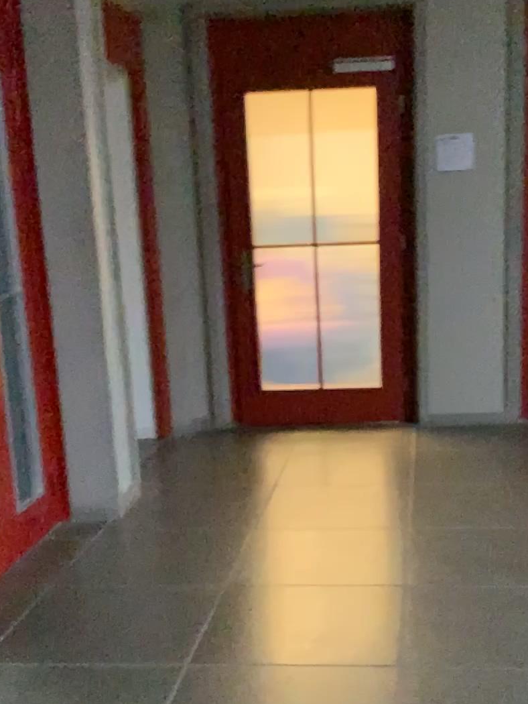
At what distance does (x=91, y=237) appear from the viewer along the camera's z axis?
4851 millimetres

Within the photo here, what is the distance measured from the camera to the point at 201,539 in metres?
4.54

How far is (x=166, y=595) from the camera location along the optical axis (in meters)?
3.95

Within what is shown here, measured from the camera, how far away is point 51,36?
4.61 meters

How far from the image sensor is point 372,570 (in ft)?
13.4

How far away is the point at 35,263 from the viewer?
4.68m

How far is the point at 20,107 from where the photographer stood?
4527 millimetres
